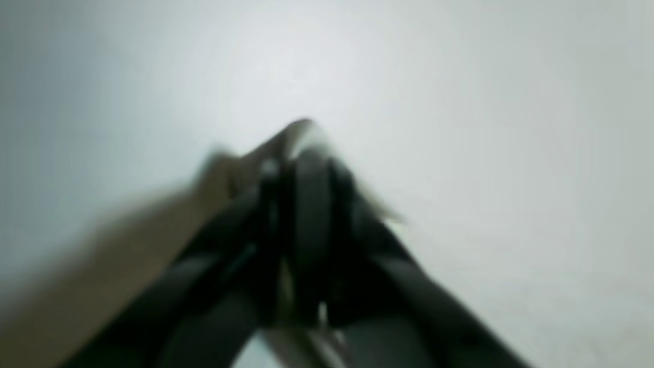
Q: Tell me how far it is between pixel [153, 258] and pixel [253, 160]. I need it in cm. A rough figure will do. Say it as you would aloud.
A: Five centimetres.
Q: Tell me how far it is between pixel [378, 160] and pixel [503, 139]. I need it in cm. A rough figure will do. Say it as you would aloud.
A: Eight centimetres.
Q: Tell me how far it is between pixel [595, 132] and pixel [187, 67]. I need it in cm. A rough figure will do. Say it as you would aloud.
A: Twenty-four centimetres.
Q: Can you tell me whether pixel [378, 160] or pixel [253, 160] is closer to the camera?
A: Pixel [253, 160].
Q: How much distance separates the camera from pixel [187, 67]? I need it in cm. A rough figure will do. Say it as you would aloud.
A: Thirteen centimetres.
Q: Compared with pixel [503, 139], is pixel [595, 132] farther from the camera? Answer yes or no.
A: Yes.
